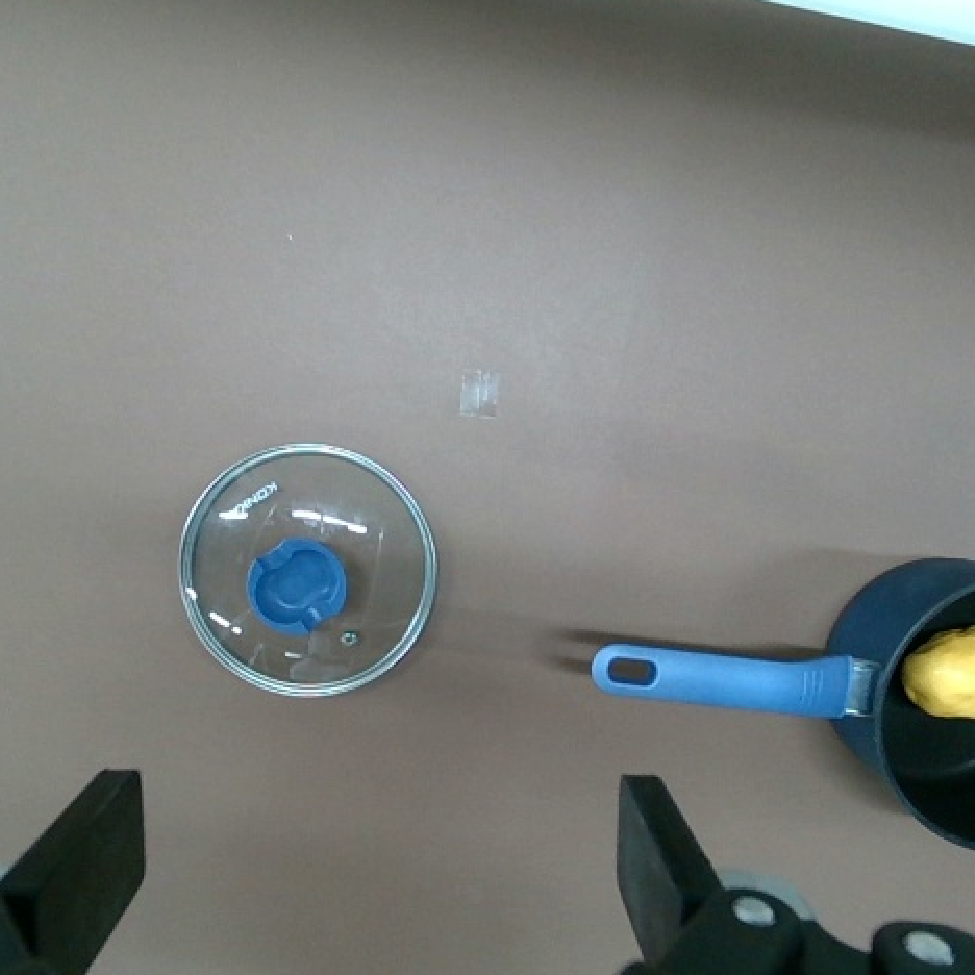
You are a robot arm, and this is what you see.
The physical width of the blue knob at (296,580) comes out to 0.061 metres.
